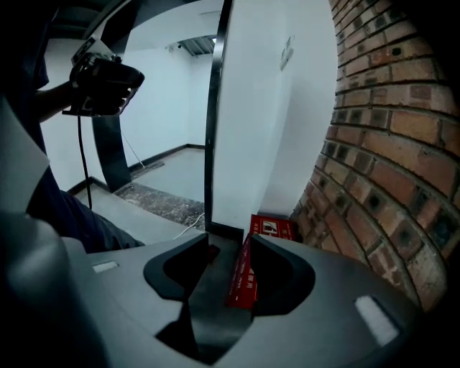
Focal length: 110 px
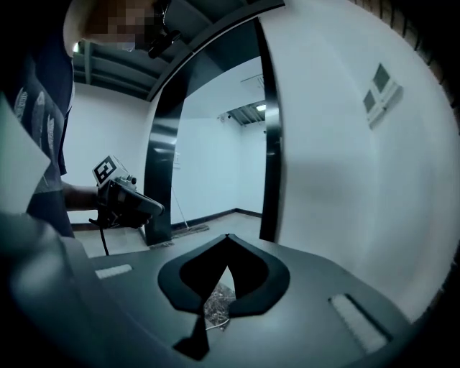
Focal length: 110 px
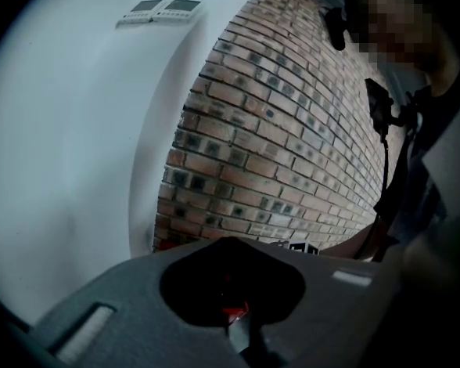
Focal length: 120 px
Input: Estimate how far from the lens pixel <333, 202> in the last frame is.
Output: roughly 0.52 m
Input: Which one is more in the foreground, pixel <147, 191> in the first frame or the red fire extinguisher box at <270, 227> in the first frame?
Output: the red fire extinguisher box at <270, 227> in the first frame
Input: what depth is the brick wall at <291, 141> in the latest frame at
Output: roughly 0.39 m
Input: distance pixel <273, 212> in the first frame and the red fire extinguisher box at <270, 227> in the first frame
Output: roughly 0.12 m
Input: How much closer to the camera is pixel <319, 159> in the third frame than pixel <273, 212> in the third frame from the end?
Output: 0.11 m
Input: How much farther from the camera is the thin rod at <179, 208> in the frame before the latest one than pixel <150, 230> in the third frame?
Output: 1.77 m
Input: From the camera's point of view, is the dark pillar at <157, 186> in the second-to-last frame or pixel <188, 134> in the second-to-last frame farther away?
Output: pixel <188, 134> in the second-to-last frame
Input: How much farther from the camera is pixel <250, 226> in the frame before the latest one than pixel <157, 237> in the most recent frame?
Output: 2.25 m
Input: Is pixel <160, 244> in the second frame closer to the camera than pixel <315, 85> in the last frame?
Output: no
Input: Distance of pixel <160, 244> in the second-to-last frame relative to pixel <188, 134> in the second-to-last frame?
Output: roughly 2.22 m
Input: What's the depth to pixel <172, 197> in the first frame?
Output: roughly 1.39 m
